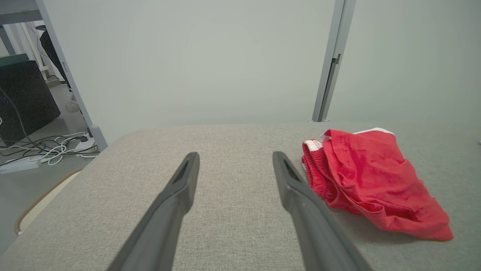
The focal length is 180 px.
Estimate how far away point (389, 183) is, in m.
0.220
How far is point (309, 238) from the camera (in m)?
0.063
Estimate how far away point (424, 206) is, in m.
0.211
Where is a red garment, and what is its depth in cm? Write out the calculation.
Location: (370, 180)
Edge pixels: (346, 211), (413, 166)
Span in the image = sqrt((413 - 346)**2 + (211 - 166)**2) = 81 px
Physical span ~ 10.7 cm
Depth = focal length * physical span / span in the image = 180 * 10.7 / 81 = 23.8 cm
